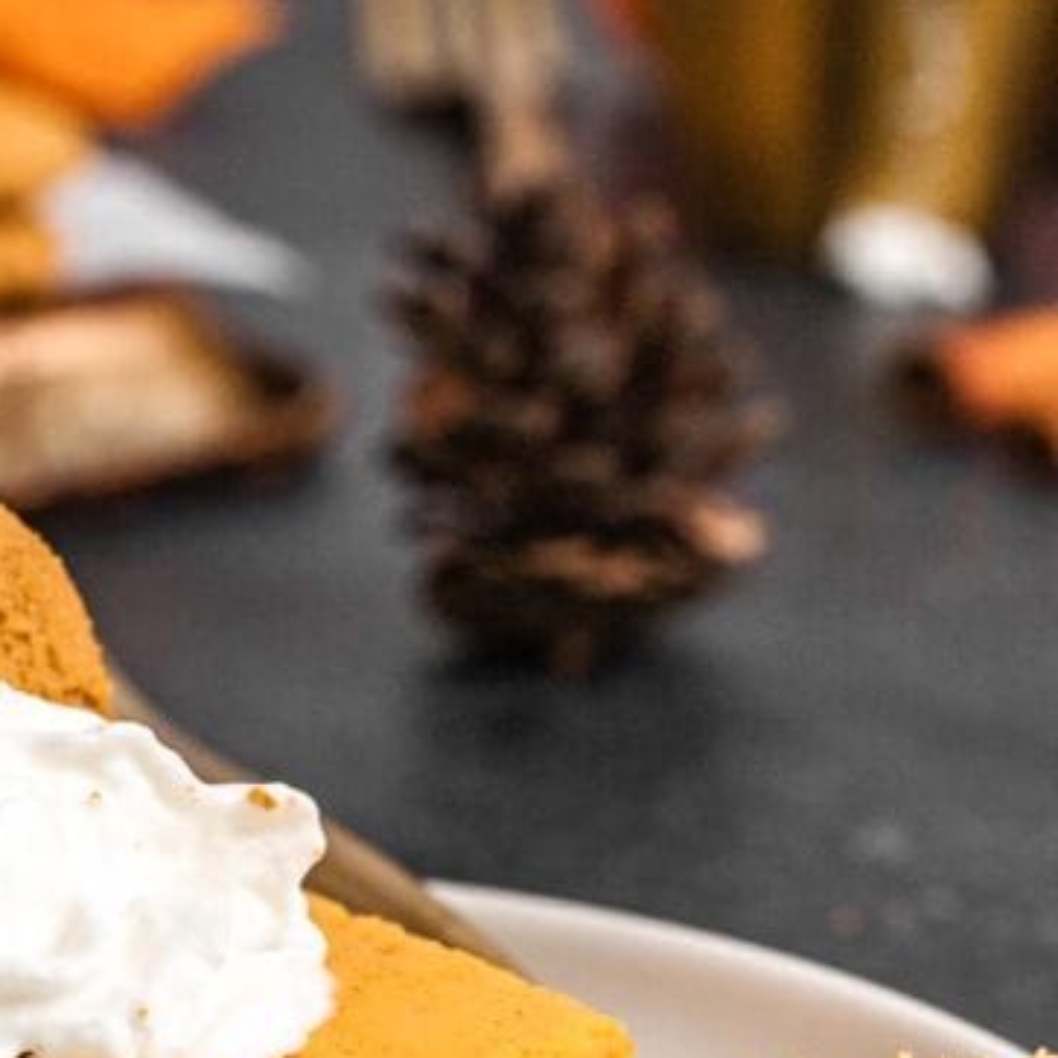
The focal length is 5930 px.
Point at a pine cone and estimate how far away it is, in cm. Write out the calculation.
Pixel: (569, 424)
Edges: (552, 182), (587, 668)
Size in the image = √((587 - 552)² + (668 - 182)²) = 487 px
Physical size ≈ 4.7 cm
Distance = focal length · physical size / size in the image = 5930 · 4.7 / 487 = 57.2 cm
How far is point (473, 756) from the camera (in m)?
0.543
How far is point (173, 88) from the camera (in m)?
0.776
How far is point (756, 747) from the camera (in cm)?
54.9
